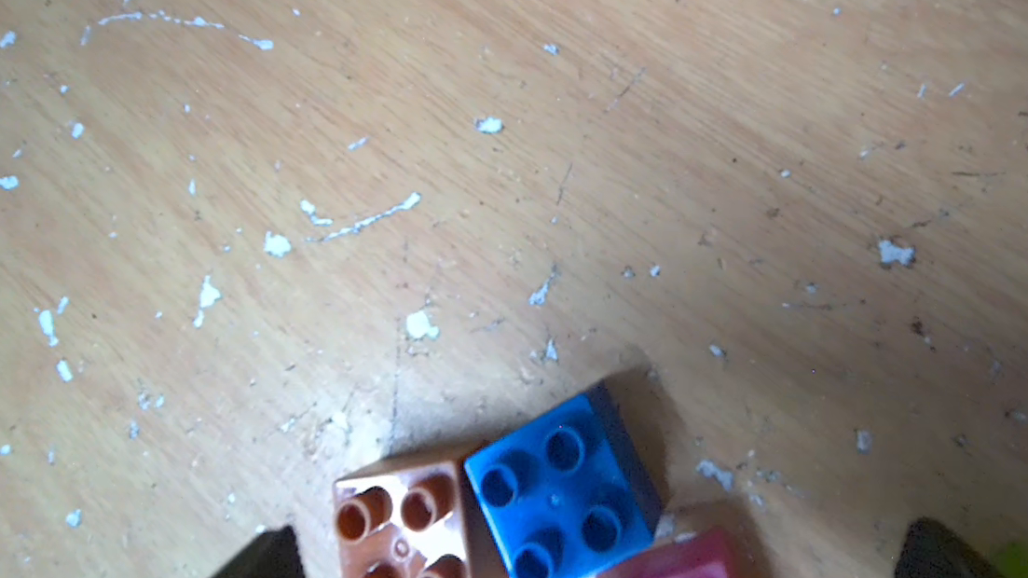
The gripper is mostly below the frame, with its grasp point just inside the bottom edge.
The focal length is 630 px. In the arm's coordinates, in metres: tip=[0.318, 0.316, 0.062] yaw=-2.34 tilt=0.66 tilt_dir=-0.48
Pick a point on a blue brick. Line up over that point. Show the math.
Blue brick: at (568, 501)
Going straight down, the gripper lands at: (623, 495)
Error right in the picture ≈ -0.012 m
Error up in the picture ≈ -0.002 m
Picture right, in the arm's axes = (cos(yaw), sin(yaw)) = (cos(-2.34), sin(-2.34)) = (-0.696, -0.718)
Picture up, in the arm's axes = (-sin(yaw), cos(yaw)) = (0.718, -0.696)
Move = error right · picture right + error up · picture up = -0.012 · (-0.696, -0.718) + (-0.002) · (0.718, -0.696) = (0.007, 0.010) m
Goal = tip + move = (0.318, 0.316) + (0.007, 0.010) = (0.325, 0.326) m
Length of the move = √(0.007² + 0.010²) = 0.012 m
Lined up before the move (within 0.02 m)? 0.012 < 0.02, so yes
